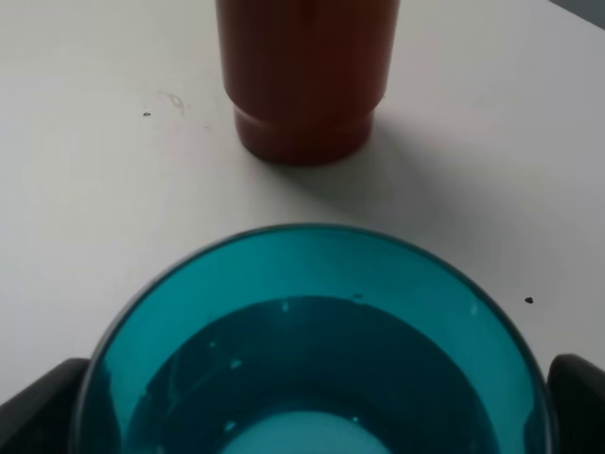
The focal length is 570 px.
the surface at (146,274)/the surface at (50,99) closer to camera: surface at (146,274)
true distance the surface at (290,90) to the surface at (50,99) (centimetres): 14.3
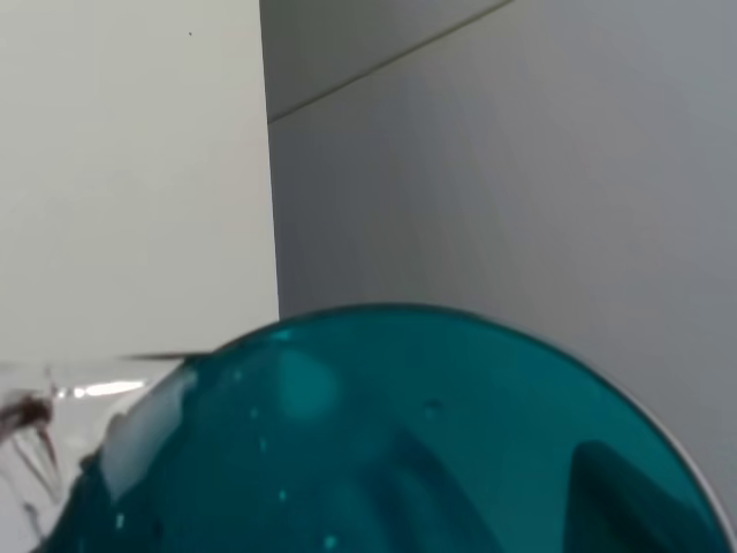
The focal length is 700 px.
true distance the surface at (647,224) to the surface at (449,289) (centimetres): 11.3
